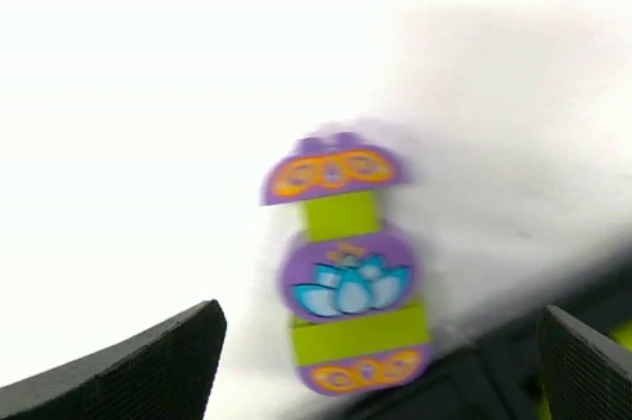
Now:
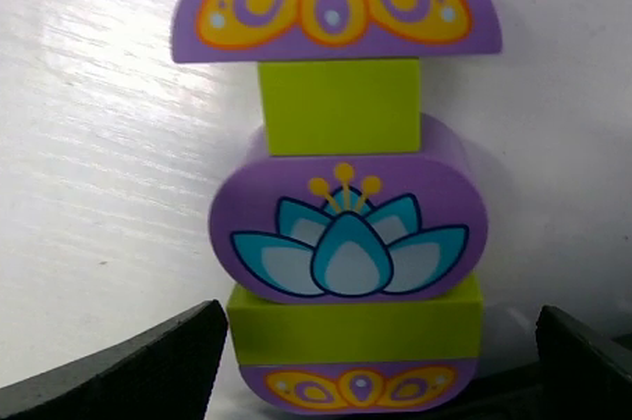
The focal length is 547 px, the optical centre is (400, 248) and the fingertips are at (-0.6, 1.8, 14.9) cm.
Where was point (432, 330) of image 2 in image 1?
[401, 328]
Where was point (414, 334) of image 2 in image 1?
[391, 332]
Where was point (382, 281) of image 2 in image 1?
[370, 302]
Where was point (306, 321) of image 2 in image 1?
[333, 333]
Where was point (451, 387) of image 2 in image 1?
[417, 364]
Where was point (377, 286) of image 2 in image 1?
[368, 306]
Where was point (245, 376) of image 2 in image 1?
[299, 374]
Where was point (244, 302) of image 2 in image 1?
[299, 326]
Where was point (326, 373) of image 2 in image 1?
[346, 365]
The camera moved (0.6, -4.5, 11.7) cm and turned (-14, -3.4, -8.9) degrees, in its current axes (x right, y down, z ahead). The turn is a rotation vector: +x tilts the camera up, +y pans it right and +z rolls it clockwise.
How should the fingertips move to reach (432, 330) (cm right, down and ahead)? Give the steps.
In image 1: (401, 328)
Lens distortion: small
With the camera's turn undone = (401, 328) rotated by (14, 3.4, 8.9) degrees = (431, 196)
Parallax in y = 196 − 330 = -134 px
Pixels from centre = 196 − 248 = -52 px
Depth = (focal length × move down − pixels from centre × move ahead) ÷ parallax = (547 × (-4.5) − (-52) × 11.7) ÷ (-134) = (-2461.5 − (-608.4)) ÷ (-134) = -1853.1 ÷ (-134) = 13.8 cm
Right of the camera = (x − centre x) × depth ÷ focal length = (432 − 400) × 13.8 ÷ 547 = 0.8 cm
Down from the camera = (y − centre y) × depth ÷ focal length = (330 − 248) × 13.8 ÷ 547 = 2.1 cm
From the fingertips = (right, down, depth) − fingertips = (0.8, 2.1, 13.8) − (-0.6, 1.8, 14.9) = (1.4, 0.3, -1.1) cm
Would closing now pinch that exact spot? yes
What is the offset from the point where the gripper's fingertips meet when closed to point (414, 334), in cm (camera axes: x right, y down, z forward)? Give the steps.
In image 1: (391, 332)
Lens distortion: small
With the camera's turn undone = (391, 332) rotated by (14, 3.4, 8.9) degrees = (421, 198)
Parallax in y = 198 − 334 = -136 px
Pixels from centre = 198 − 248 = -50 px
Depth = (focal length × move down − pixels from centre × move ahead) ÷ parallax = (547 × (-4.5) − (-50) × 11.7) ÷ (-136) = (-2461.5 − (-585)) ÷ (-136) = -1876.5 ÷ (-136) = 13.8 cm
Right of the camera = (x − centre x) × depth ÷ focal length = (414 − 400) × 13.8 ÷ 547 = 0.4 cm
Down from the camera = (y − centre y) × depth ÷ focal length = (334 − 248) × 13.8 ÷ 547 = 2.2 cm
From the fingertips = (right, down, depth) − fingertips = (0.4, 2.2, 13.8) − (-0.6, 1.8, 14.9) = (1.0, 0.4, -1.1) cm
Would closing now pinch that exact spot? yes
